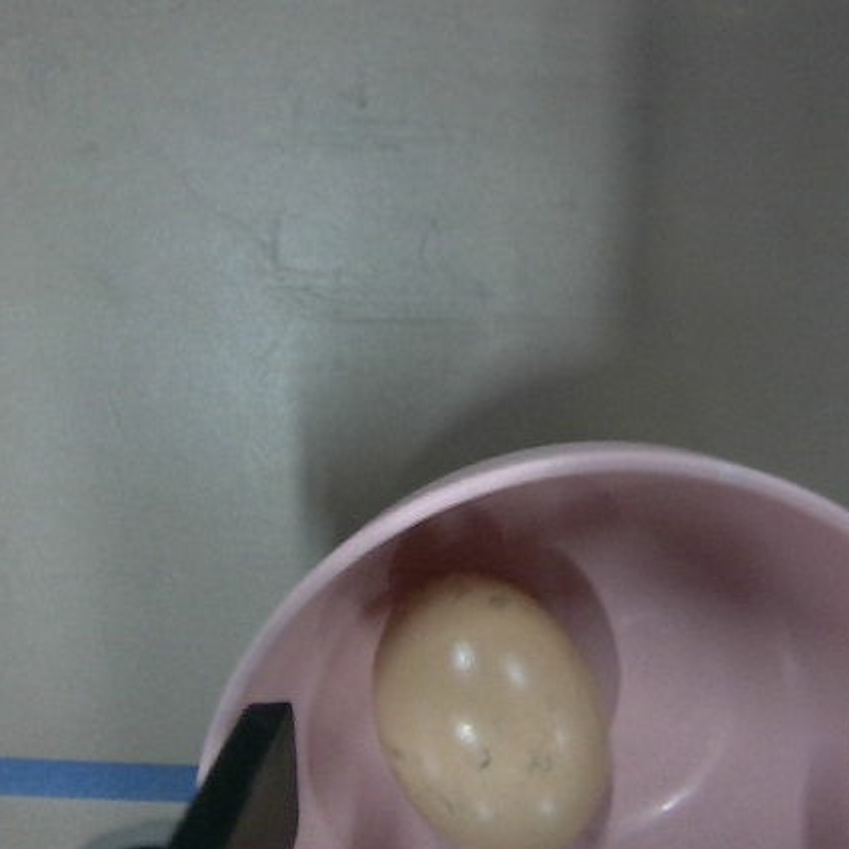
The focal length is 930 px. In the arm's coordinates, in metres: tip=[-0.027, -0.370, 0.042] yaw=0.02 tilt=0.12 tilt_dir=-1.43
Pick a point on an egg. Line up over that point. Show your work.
Egg: pixel (485, 695)
Where the gripper would land: (564, 687)
Gap right in the picture ≈ -0.014 m
Gap up in the picture ≈ 0.000 m
Picture right, in the arm's axes = (cos(yaw), sin(yaw)) = (cos(0.02), sin(0.02)) = (1.000, 0.020)
Picture up, in the arm's axes = (-sin(yaw), cos(yaw)) = (-0.020, 1.000)
Move = gap right · picture right + gap up · picture up = -0.014 · (1.000, 0.020) + 0.000 · (-0.020, 1.000) = (-0.014, 0.000) m
Target = tip + move = (-0.027, -0.370) + (-0.014, 0.000) = (-0.041, -0.370) m
Distance to move = √((-0.014)² + 0.000²) = 0.014 m
Lined up before the move (within 0.02 m)? 0.014 < 0.02, so yes
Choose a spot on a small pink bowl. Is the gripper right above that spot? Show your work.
Small pink bowl: pixel (735, 609)
Where the gripper would land: (564, 687)
Gap right in the picture ≈ 0.037 m
Gap up in the picture ≈ 0.004 m
Picture right, in the arm's axes = (cos(yaw), sin(yaw)) = (cos(0.02), sin(0.02)) = (1.000, 0.020)
Picture up, in the arm's axes = (-sin(yaw), cos(yaw)) = (-0.020, 1.000)
Move = gap right · picture right + gap up · picture up = 0.037 · (1.000, 0.020) + 0.004 · (-0.020, 1.000) = (0.037, 0.005) m
Target = tip + move = (-0.027, -0.370) + (0.037, 0.005) = (0.010, -0.365) m
Distance to move = √(0.037² + 0.005²) = 0.037 m
Lined up (within 0.02 m)? 0.037 ≥ 0.02, so no
